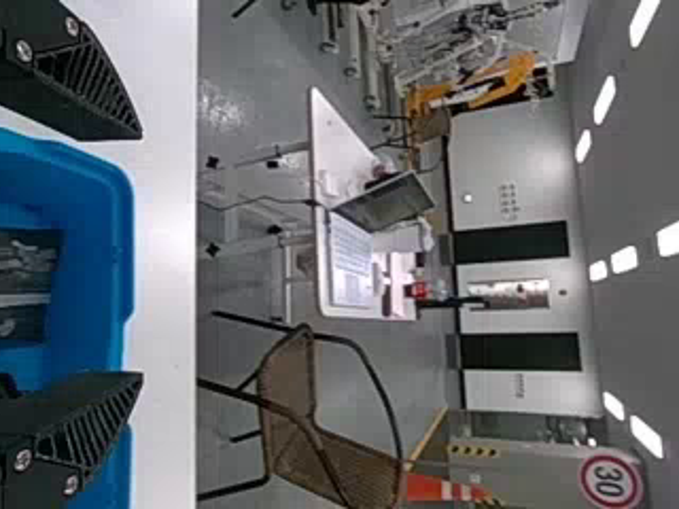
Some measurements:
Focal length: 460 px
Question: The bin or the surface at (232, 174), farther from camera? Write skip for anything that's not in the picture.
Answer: The surface at (232, 174) is the more distant one.

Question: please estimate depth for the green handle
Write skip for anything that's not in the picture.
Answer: skip

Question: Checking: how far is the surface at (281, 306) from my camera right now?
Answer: Depth: 2.41 m.

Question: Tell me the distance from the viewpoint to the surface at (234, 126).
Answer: The surface at (234, 126) sits about 2.18 m away.

